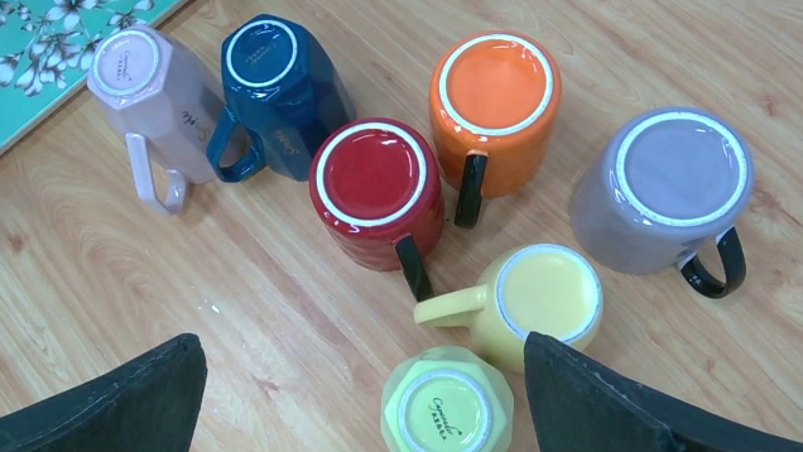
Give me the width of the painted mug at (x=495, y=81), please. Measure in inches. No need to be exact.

3 inches or so.

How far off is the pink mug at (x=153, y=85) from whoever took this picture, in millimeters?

Close to 349 millimeters.

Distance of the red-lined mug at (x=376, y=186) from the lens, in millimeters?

I'd say 338 millimeters.

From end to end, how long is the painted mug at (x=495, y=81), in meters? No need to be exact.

0.11 meters, roughly.

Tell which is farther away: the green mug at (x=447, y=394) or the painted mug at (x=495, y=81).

The painted mug sits farther back.

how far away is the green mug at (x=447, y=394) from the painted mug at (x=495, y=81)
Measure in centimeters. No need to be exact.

Estimated: 20 centimeters.

